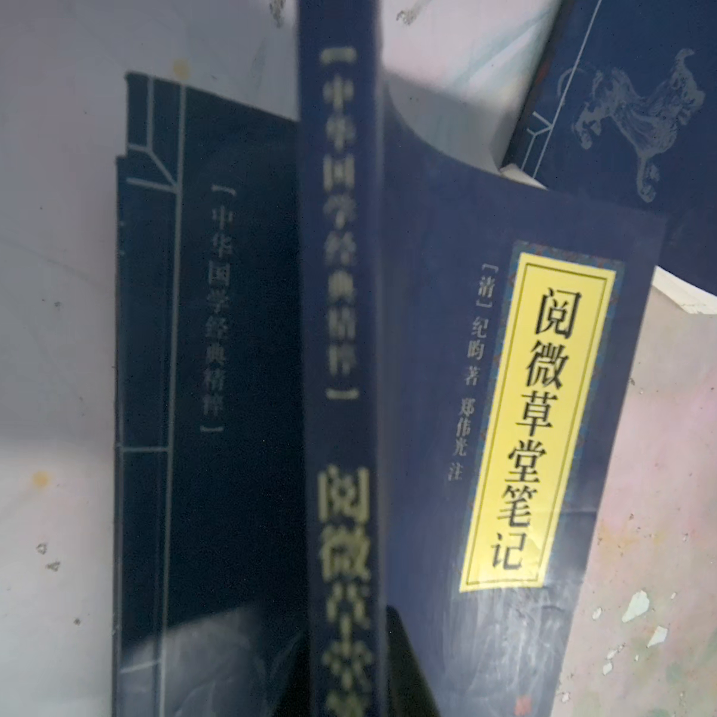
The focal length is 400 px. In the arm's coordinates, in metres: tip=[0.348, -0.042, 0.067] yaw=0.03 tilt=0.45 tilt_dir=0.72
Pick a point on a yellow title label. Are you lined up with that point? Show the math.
Yellow title label: pixel (560, 302)
Where the gripper would land: (297, 502)
Gap right in the picture ≈ 0.063 m
Gap up in the picture ≈ 0.066 m
Picture right, in the arm's axes = (cos(yaw), sin(yaw)) = (cos(0.03), sin(0.03)) = (1.000, 0.030)
Picture up, in the arm's axes = (-sin(yaw), cos(yaw)) = (-0.030, 1.000)
Move = gap right × picture right + gap up × picture up = 0.063 × (1.000, 0.030) + 0.066 × (-0.030, 1.000) = (0.061, 0.068) m
Target = tip + move = (0.348, -0.042) + (0.061, 0.068) = (0.409, 0.026) m
Length of the move = √(0.061² + 0.068²) = 0.091 m
Lined up (within 0.02 m)? 0.091 ≥ 0.02, so no
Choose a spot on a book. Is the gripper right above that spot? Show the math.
Book: pixel (695, 110)
Where the gripper would land: (297, 502)
Gap right in the picture ≈ 0.158 m
Gap up in the picture ≈ 0.135 m
Picture right, in the arm's axes = (cos(yaw), sin(yaw)) = (cos(0.03), sin(0.03)) = (1.000, 0.030)
Picture up, in the arm's axes = (-sin(yaw), cos(yaw)) = (-0.030, 1.000)
Move = gap right × picture right + gap up × picture up = 0.158 × (1.000, 0.030) + 0.135 × (-0.030, 1.000) = (0.154, 0.140) m
Target = tip + move = (0.348, -0.042) + (0.154, 0.140) = (0.502, 0.098) m
Length of the move = √(0.154² + 0.140²) = 0.208 m
Lined up (within 0.02 m)? 0.208 ≥ 0.02, so no
